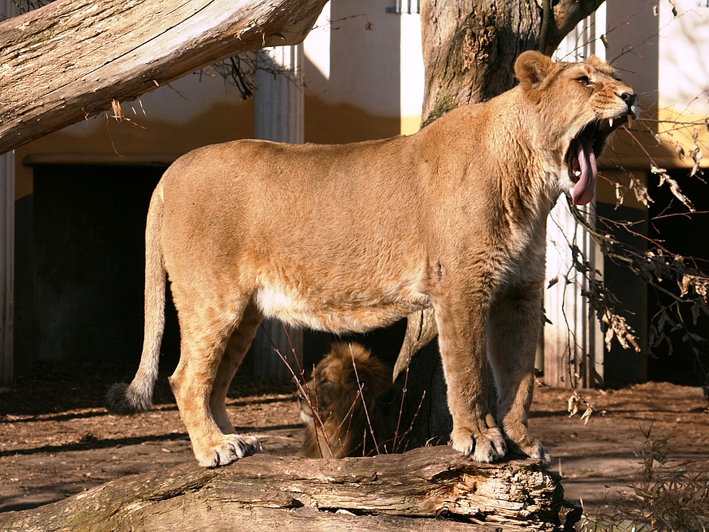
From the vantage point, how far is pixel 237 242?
8854 millimetres

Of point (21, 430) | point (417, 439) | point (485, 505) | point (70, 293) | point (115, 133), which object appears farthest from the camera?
point (70, 293)

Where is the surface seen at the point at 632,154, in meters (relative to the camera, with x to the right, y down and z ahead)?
(3.83, -1.54, 23.55)

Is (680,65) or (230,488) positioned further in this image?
(680,65)

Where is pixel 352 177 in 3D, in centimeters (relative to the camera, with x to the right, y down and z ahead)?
(-1, -46, 883)

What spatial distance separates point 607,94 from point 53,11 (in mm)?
2506

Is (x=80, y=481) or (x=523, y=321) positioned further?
(x=80, y=481)

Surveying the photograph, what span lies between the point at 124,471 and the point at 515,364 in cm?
780

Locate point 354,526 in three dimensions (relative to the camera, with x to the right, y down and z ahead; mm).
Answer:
(0, 1183, 7766)

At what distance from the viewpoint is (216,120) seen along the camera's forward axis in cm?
2410

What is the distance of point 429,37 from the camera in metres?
12.5

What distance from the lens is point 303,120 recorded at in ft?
78.6

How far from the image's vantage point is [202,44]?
24.5ft

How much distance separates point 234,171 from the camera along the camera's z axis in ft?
29.6

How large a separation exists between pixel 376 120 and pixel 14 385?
632 cm

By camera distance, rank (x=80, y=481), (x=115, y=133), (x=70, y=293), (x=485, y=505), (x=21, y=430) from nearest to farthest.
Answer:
(x=485, y=505)
(x=80, y=481)
(x=21, y=430)
(x=115, y=133)
(x=70, y=293)

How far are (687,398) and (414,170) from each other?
51.9ft

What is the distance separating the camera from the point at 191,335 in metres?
9.00

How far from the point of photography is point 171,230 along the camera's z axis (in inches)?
361

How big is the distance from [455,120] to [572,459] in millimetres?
8793

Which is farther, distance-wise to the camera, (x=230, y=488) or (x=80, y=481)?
(x=80, y=481)

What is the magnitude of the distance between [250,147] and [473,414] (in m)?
2.24

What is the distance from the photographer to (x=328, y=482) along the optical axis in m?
7.97
